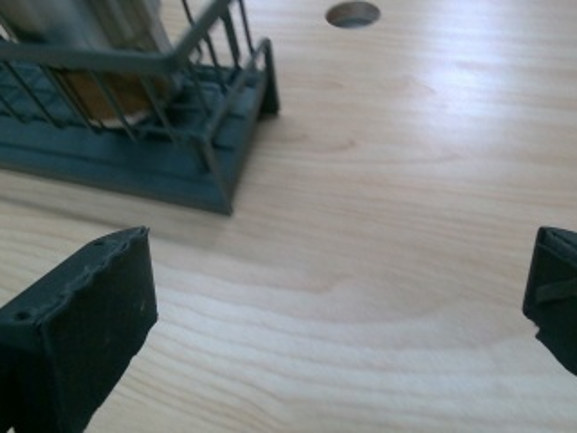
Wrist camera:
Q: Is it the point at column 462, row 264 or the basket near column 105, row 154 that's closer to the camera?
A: The point at column 462, row 264, I think.
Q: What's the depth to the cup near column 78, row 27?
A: That's 0.177 m.
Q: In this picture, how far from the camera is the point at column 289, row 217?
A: 0.230 m or so.
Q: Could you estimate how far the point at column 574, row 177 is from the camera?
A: Depth: 0.218 m.
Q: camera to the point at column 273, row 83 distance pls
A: 0.259 m from the camera.
